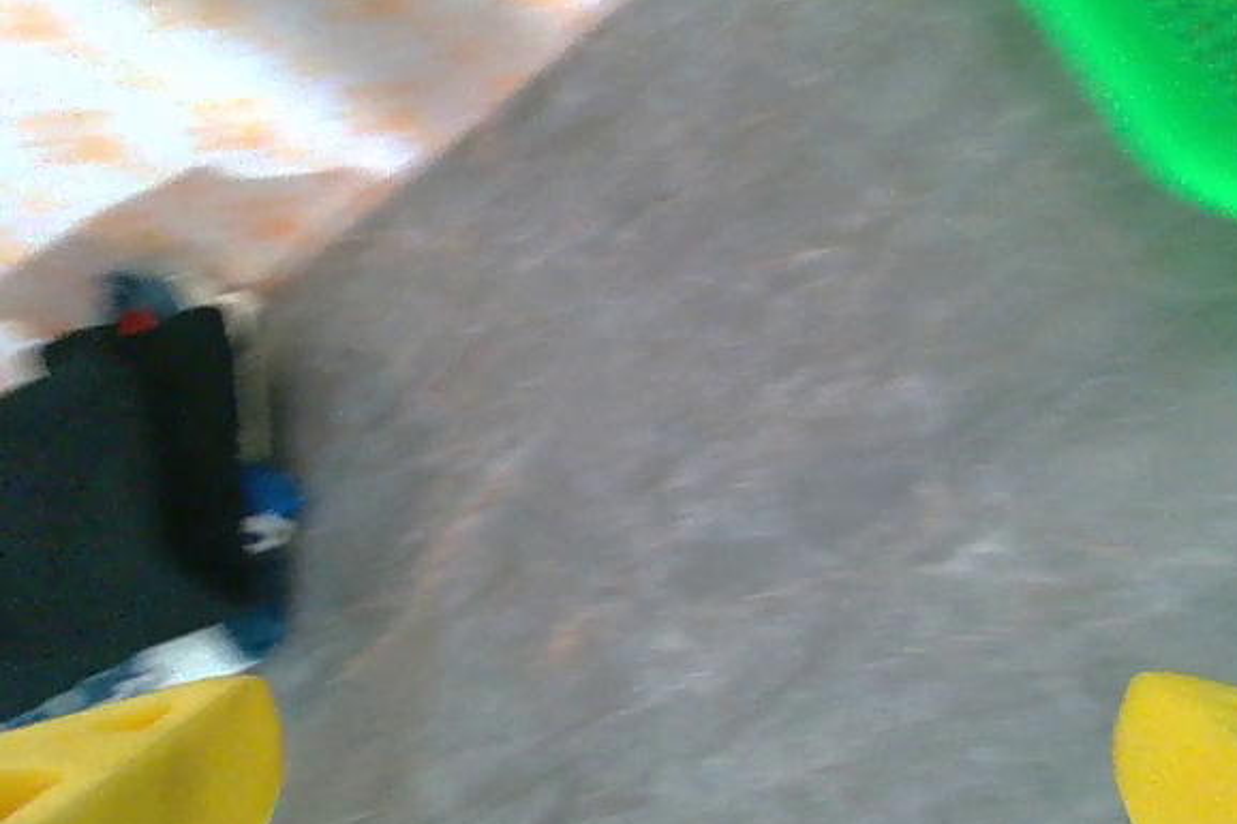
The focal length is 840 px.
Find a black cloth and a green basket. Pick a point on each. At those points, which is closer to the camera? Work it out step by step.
Black cloth: at (97, 589), depth: about 47.8 cm
Green basket: at (1210, 11), depth: about 29.6 cm
Comparison: 29.6 < 47.8
Answer: green basket
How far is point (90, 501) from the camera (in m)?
0.487
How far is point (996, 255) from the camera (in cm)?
32.8
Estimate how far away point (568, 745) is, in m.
0.393
